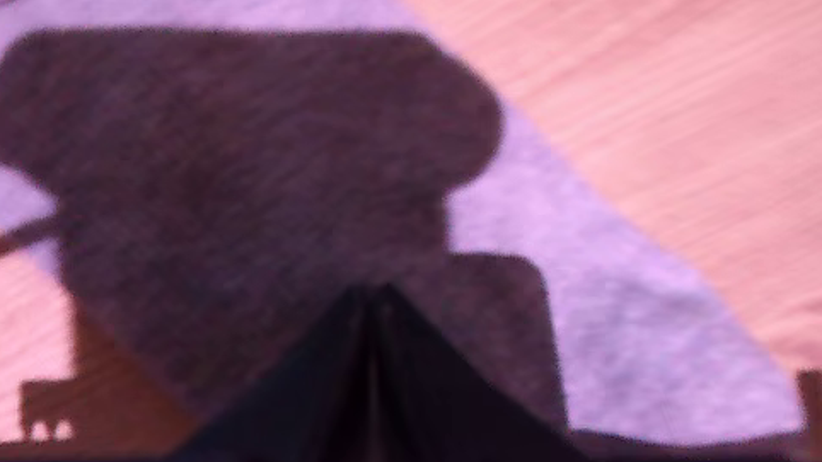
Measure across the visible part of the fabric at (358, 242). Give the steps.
Actual size ≈ 7.8 cm
Endpoints: (202, 410), (494, 99)
Size in the image = sqrt((494 - 202)^2 + (410 - 99)^2) = 427 px
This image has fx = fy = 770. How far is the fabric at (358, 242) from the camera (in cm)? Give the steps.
Depth = focal length * actual size / size in the image = 770 * 7.8 / 427 = 14.1 cm
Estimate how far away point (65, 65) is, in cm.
14.6
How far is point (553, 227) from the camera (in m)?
0.145
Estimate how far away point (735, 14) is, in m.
0.158
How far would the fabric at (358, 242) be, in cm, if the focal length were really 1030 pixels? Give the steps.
Depth = focal length * actual size / size in the image = 1030 * 7.8 / 427 = 18.8 cm
